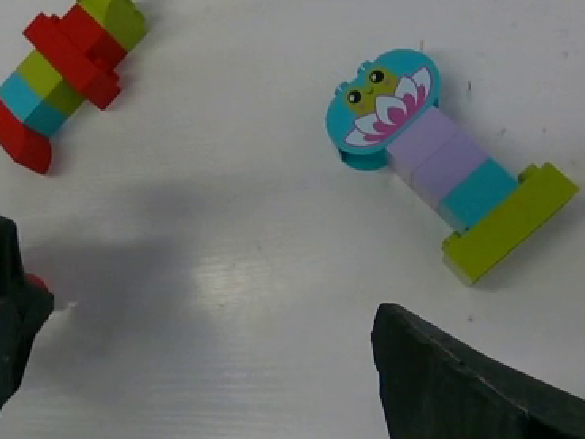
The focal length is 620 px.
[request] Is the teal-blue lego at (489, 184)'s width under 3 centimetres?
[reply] Yes
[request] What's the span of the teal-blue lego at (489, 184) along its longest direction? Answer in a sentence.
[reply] The span of the teal-blue lego at (489, 184) along its longest direction is 3.5 centimetres.
